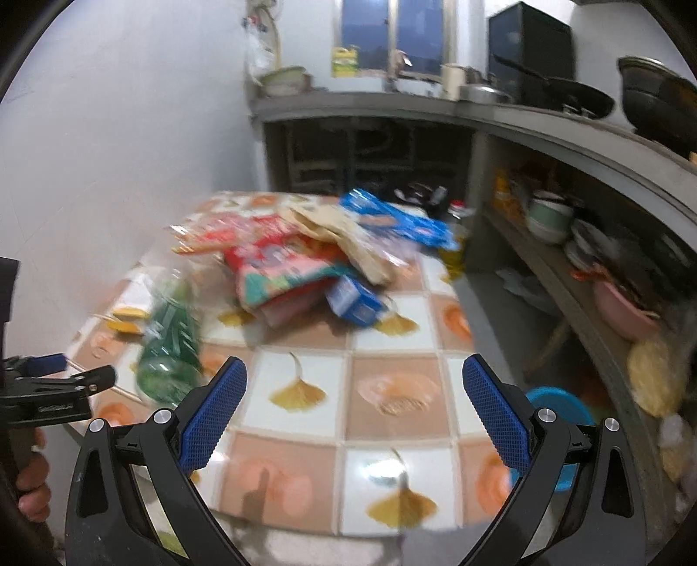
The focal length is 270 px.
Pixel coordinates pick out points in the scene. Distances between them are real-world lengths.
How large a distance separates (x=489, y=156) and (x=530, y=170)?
212 mm

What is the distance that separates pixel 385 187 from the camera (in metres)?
1.51

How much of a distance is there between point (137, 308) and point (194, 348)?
0.477 feet

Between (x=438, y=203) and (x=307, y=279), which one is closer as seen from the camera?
(x=307, y=279)

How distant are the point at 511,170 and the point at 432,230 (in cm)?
76.8

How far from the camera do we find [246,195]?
67.7cm

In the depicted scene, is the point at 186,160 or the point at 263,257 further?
the point at 186,160

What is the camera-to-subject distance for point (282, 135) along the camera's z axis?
1342 millimetres

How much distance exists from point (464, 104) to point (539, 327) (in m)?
0.98

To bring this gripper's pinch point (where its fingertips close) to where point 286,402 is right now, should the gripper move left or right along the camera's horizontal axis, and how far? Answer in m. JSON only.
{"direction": "left", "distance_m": 0.064}

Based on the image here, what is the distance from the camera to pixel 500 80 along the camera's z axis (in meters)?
0.93

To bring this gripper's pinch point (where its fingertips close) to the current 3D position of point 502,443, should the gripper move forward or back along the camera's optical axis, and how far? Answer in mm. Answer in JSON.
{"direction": "back", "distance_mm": 62}

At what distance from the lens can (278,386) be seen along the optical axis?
23.6 centimetres

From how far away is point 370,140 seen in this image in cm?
134.1

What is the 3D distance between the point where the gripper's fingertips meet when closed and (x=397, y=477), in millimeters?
121

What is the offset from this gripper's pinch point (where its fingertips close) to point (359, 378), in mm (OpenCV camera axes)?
(2, 51, 116)

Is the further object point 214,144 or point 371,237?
point 214,144

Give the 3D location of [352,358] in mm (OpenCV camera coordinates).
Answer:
(-4, 73, 265)

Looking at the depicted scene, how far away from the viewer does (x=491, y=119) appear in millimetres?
694

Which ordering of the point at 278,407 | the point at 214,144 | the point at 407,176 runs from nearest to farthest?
the point at 278,407, the point at 214,144, the point at 407,176

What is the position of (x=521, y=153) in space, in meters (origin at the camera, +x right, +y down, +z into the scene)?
(0.675, -0.549, 0.840)

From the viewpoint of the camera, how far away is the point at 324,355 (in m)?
0.27

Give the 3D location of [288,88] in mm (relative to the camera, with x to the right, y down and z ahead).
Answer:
(-309, -906, 940)

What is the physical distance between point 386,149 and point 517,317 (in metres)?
1.11

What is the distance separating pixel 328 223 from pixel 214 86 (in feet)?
2.67

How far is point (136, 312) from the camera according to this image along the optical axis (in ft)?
0.84

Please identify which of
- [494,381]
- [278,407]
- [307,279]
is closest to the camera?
[494,381]
